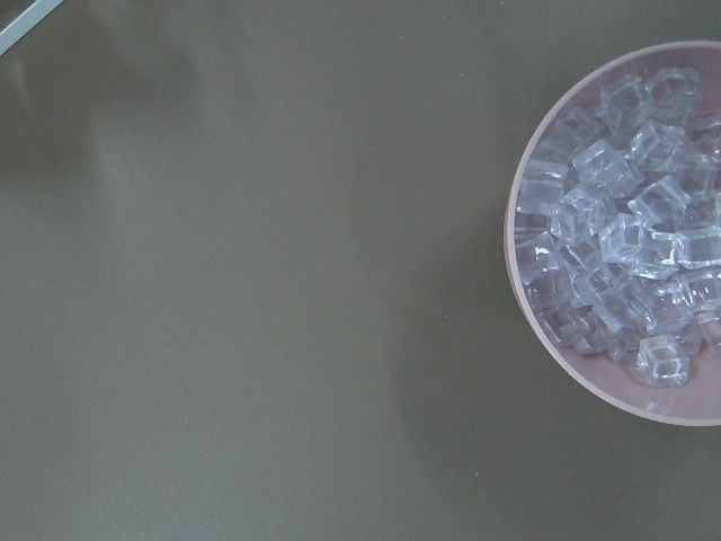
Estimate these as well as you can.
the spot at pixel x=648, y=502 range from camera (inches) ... 14.2
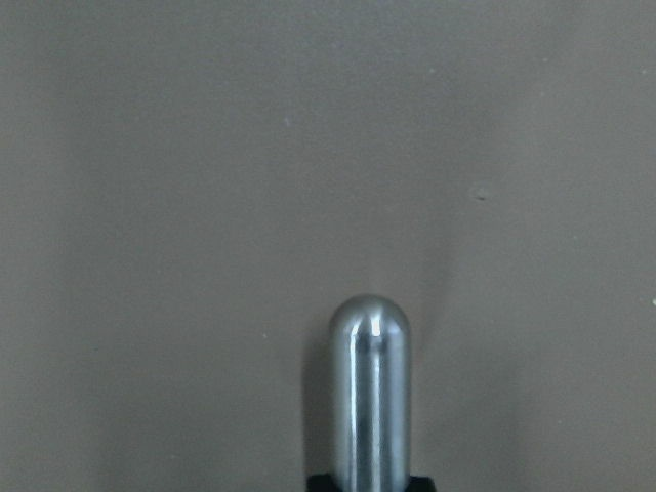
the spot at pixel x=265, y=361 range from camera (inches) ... 7.0
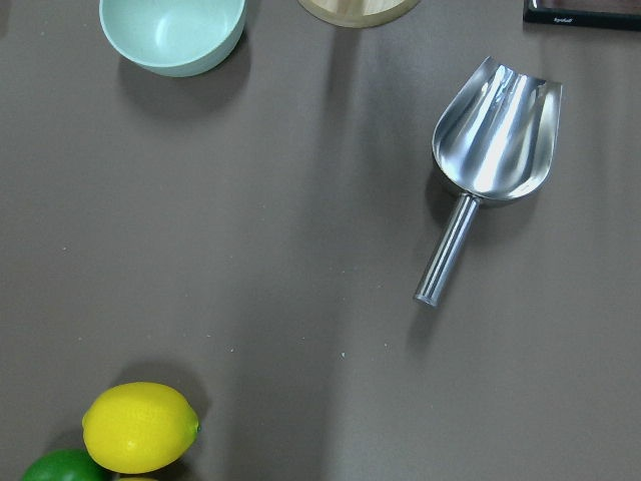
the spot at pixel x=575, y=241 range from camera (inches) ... 15.8
